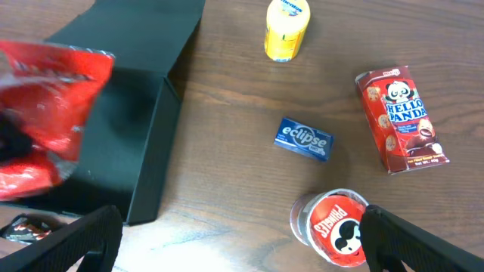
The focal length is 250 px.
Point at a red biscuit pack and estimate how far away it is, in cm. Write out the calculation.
Pixel: (409, 146)
Edges: (375, 71), (419, 168)
Size in pixels = √((419 − 375)² + (168 − 71)²) = 107 px
Real size ≈ 14.0 cm
Depth = focal length × real size ÷ size in pixels = 250 × 14.0 ÷ 107 = 32.7 cm
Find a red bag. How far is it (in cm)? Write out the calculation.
Pixel: (51, 87)
Edges: (57, 45), (57, 183)
Size in pixels = 183 − 45 = 138 px
Real size ≈ 11.7 cm
Depth = focal length × real size ÷ size in pixels = 250 × 11.7 ÷ 138 = 21.2 cm
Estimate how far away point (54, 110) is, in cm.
20.2
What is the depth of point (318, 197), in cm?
25.8
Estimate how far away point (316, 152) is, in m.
0.335
